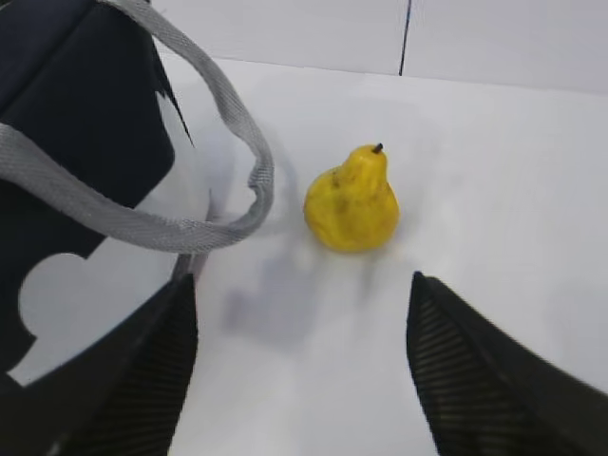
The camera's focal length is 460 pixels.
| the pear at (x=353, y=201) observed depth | 33.7 cm |
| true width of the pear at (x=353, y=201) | 7.0 cm |
